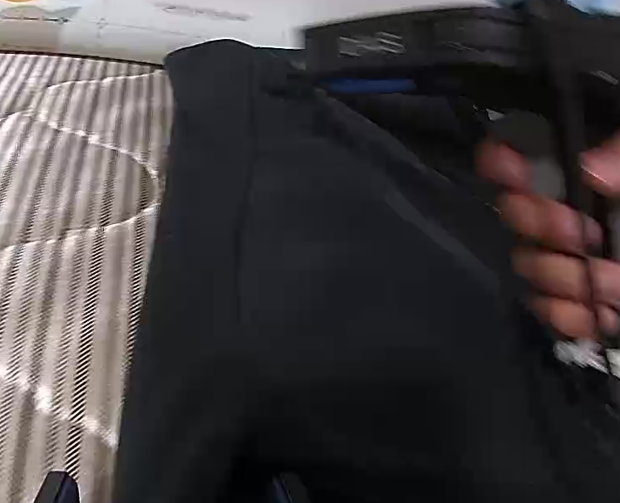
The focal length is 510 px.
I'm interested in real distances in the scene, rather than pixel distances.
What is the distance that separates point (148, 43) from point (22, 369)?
243 mm

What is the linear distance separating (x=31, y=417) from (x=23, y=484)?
0.072 feet

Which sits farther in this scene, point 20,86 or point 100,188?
point 20,86

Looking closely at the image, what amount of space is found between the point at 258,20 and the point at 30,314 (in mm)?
274

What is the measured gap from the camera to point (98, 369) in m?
0.152

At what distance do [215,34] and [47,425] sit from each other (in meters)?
0.275

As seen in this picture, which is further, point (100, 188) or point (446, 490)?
point (100, 188)

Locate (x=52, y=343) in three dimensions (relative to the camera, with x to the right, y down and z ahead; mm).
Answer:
(-84, 29, 152)

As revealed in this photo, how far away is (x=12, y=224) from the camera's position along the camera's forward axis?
0.597ft

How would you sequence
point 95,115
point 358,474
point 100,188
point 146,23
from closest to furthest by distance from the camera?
1. point 358,474
2. point 100,188
3. point 95,115
4. point 146,23

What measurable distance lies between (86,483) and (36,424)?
24mm

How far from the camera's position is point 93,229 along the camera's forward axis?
19.6 cm

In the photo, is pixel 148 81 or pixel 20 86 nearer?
pixel 20 86

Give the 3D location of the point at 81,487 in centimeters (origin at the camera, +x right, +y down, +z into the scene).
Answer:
(-6.3, 6.6, 12.3)

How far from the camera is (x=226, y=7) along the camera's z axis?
13.39 inches

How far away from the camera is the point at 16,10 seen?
269mm

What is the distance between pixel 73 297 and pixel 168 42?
0.696 feet

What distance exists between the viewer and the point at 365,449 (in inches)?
5.05

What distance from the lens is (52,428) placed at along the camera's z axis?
131mm

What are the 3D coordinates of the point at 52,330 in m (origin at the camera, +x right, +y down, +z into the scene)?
(-0.086, 0.025, 0.155)

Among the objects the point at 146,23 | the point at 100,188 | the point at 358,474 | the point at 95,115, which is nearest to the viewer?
the point at 358,474

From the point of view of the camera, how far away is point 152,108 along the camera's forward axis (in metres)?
0.281

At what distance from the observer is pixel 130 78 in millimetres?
302
